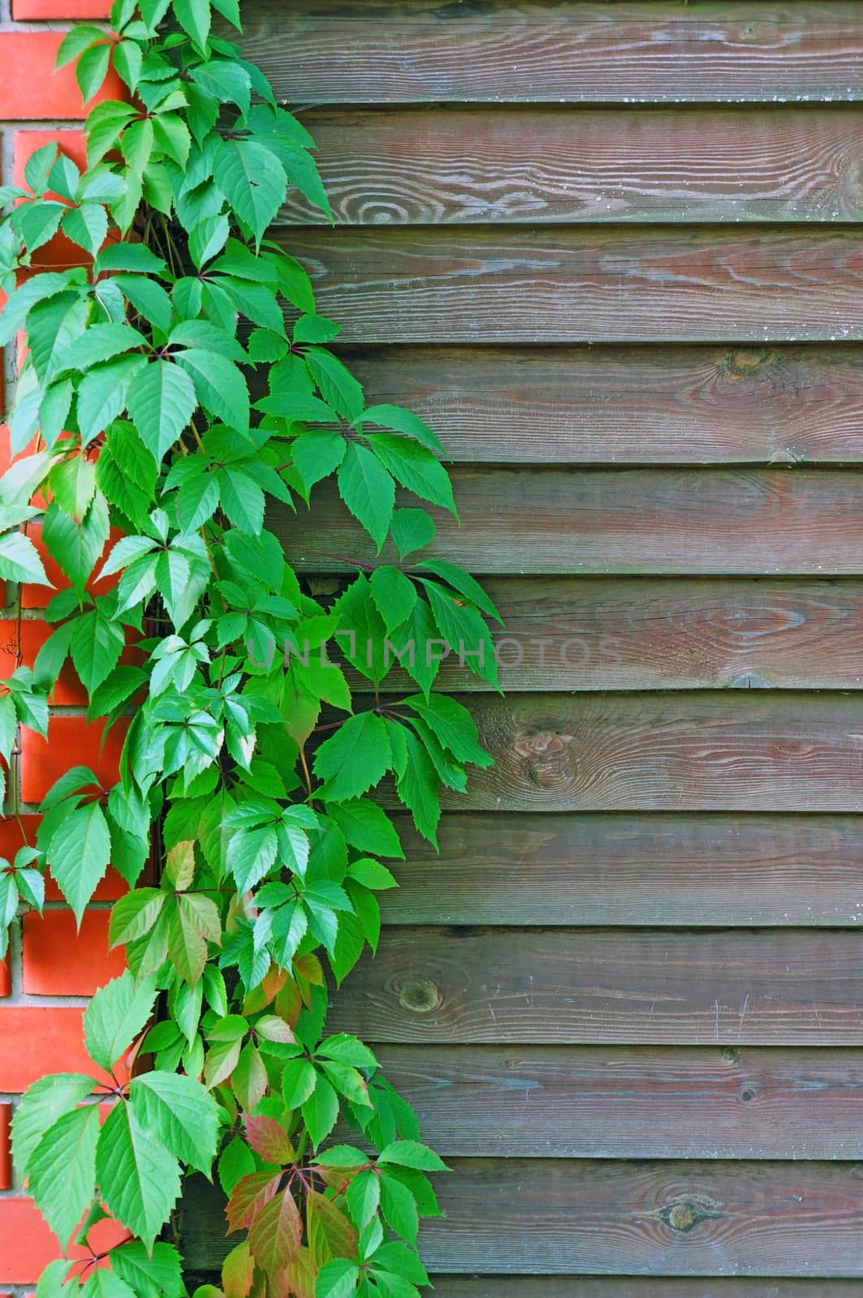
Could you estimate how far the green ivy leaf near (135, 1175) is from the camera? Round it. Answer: Maybe 90 cm.
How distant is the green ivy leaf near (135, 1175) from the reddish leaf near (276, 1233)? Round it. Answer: That's roughly 14 cm.
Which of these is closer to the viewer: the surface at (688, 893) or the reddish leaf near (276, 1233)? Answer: Looks like the reddish leaf near (276, 1233).
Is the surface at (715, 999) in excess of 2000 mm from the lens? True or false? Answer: False.
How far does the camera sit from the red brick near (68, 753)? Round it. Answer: Maybe 102 cm.
